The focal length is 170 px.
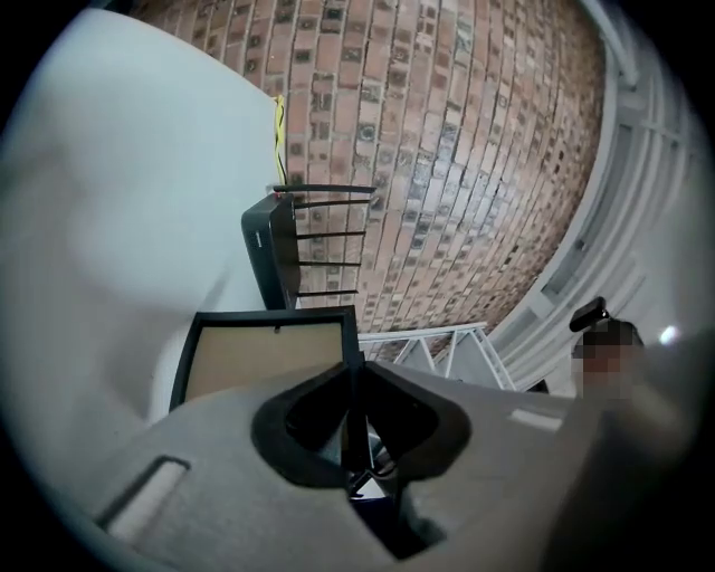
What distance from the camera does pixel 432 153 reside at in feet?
1.34

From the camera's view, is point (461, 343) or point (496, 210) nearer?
point (496, 210)

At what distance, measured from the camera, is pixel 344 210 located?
498 mm

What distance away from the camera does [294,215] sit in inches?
14.27

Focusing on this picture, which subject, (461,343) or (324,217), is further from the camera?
(461,343)

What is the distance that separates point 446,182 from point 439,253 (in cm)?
28.3

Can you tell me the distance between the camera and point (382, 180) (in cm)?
45.2

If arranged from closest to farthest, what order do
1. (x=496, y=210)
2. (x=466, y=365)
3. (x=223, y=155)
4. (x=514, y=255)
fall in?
(x=223, y=155), (x=496, y=210), (x=514, y=255), (x=466, y=365)

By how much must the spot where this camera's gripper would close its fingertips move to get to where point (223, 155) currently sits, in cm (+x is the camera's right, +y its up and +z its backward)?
(-16.4, 20.0, -2.8)

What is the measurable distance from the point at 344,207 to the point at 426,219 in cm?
28.8

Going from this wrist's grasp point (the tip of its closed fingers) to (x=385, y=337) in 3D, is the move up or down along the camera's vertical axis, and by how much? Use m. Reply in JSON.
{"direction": "down", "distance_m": 0.269}

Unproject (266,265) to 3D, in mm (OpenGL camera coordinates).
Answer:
(-148, 26, -253)

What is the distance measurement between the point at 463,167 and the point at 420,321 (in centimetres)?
81.8

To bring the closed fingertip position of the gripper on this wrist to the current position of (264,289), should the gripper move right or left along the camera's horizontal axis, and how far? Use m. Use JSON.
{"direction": "left", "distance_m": 0.179}

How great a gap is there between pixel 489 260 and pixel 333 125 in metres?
0.88

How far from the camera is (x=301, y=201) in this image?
0.46 metres

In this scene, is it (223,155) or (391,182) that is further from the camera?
(391,182)

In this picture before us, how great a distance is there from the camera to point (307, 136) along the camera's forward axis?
0.35 m

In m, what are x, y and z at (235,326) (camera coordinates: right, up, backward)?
(-0.108, -0.040, -0.126)

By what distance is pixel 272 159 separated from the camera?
0.29 metres

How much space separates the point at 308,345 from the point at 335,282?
558 mm

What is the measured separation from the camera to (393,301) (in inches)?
31.90

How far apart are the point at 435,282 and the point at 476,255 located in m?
0.24

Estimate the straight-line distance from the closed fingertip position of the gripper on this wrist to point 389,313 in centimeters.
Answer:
78.7

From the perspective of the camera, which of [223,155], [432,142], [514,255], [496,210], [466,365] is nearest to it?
[223,155]

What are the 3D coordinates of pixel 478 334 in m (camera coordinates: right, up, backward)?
(0.885, -0.393, -1.050)

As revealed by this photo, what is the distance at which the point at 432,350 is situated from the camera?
4.391 ft
